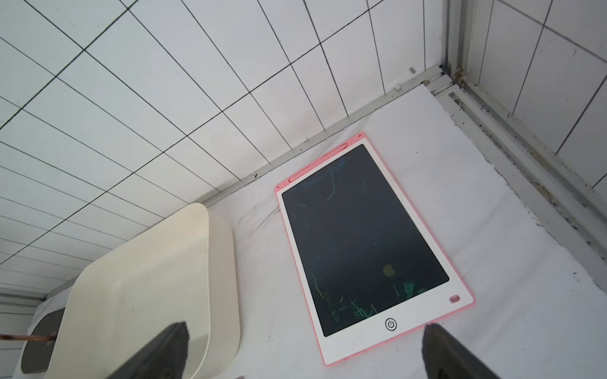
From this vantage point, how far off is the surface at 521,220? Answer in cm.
27.3 centimeters
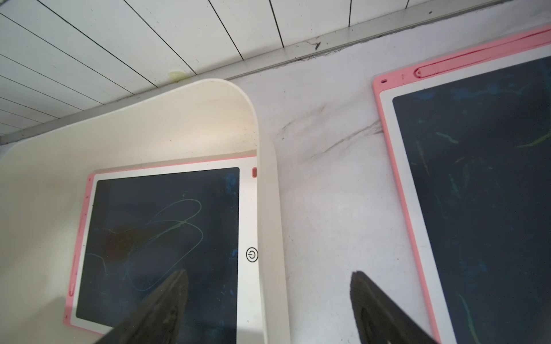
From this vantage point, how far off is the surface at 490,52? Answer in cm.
15.6 centimeters
